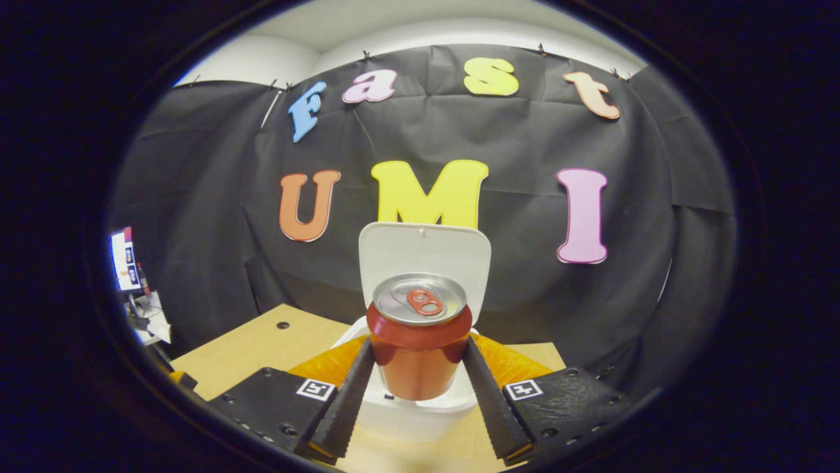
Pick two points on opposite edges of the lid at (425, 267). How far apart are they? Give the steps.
True size ≈ 18.9 cm
Opposite edges: (359, 257), (487, 278)
Apparent size = √((487 − 359)² + (278 − 257)²) = 130 px
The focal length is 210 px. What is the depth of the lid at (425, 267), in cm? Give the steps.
Distance = focal length × true size / apparent size = 210 × 18.9 / 130 = 30.5 cm
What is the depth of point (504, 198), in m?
0.53
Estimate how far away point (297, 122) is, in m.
0.68
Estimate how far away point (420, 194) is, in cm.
59.0
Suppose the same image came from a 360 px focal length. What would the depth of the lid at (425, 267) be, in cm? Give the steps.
Distance = focal length × true size / apparent size = 360 × 18.9 / 130 = 52.3 cm
